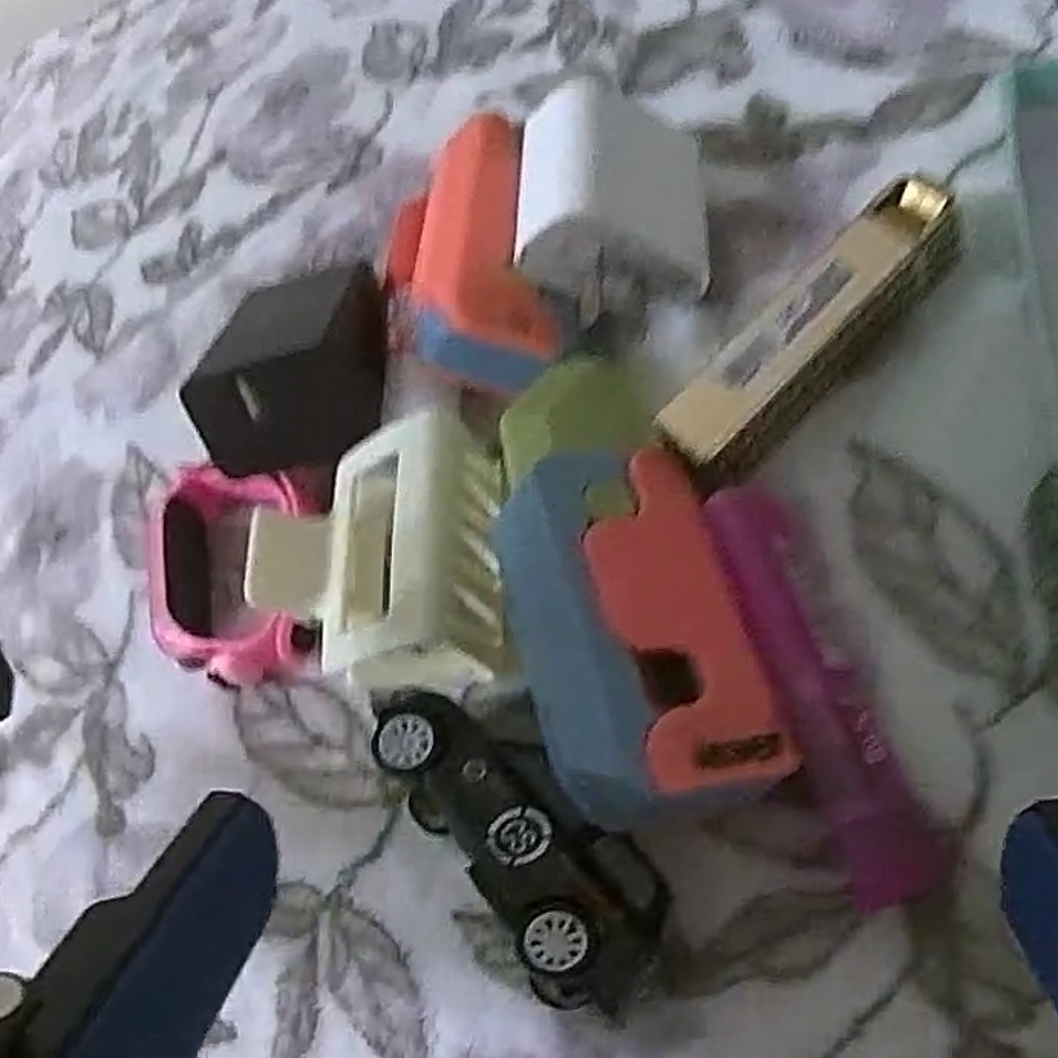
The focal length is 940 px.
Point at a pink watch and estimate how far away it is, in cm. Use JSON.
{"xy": [201, 571], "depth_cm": 23.0}
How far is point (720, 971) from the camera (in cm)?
15.7
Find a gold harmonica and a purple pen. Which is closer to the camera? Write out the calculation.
Gold harmonica: at (813, 326), depth ≈ 18.1 cm
Purple pen: at (821, 694), depth ≈ 15.8 cm
Compare the depths: 15.8 < 18.1
Closer: purple pen
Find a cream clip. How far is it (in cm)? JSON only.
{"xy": [408, 579], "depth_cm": 17.5}
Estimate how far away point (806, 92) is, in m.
0.232
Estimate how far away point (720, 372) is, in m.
0.183
